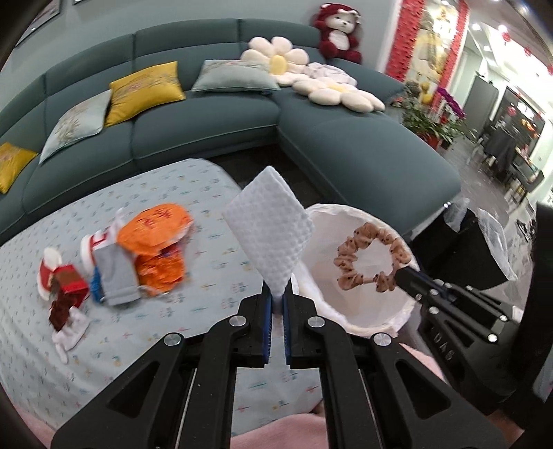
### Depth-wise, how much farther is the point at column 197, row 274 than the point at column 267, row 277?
around 215 millimetres

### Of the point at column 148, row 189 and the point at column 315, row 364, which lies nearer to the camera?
the point at column 315, row 364

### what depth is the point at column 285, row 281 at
around 97 millimetres

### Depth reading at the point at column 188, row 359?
around 59 millimetres

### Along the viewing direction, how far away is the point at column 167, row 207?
around 342 millimetres

